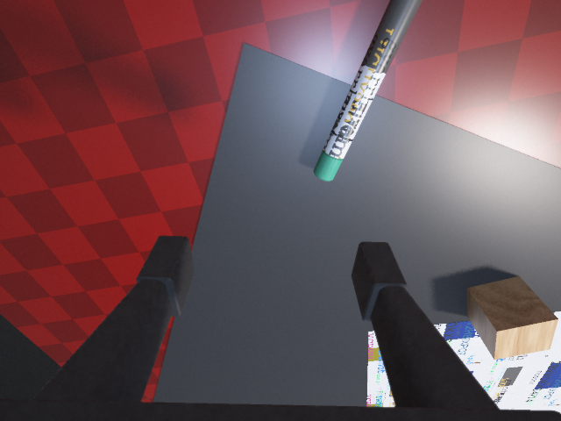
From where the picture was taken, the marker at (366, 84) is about 133 millimetres away.
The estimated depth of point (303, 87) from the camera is 144 millimetres.
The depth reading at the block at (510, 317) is 202 millimetres.
